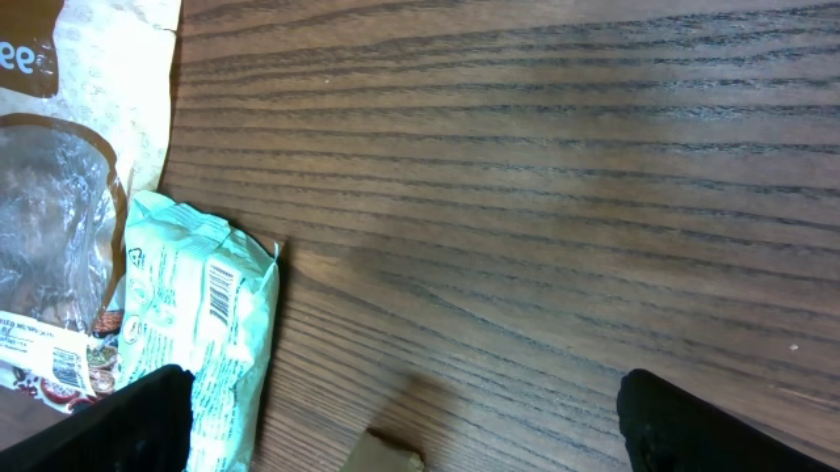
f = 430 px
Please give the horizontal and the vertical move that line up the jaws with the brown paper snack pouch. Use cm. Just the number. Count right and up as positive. [-12.9, +6.9]
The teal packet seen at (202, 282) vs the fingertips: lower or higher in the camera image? higher
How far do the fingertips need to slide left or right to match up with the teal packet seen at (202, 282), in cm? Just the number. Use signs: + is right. -8.4
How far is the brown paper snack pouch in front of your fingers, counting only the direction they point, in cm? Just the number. 10.6
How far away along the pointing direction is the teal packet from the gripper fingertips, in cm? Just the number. 7.1
